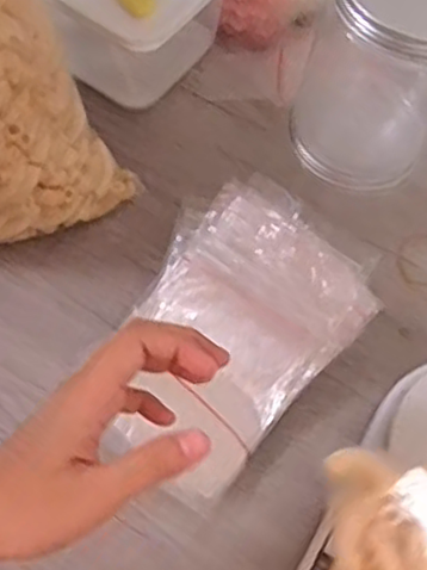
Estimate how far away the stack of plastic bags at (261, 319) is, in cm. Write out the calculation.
Opposite edges: (373, 250), (166, 491)
Actual span ≈ 21.0 cm
Apparent span = √((373 - 166)² + (491 - 250)²) = 318 px
Focal length ≈ 780 px
Distance from the camera = focal length × actual span / apparent span = 780 × 21.0 / 318 = 51.5 cm
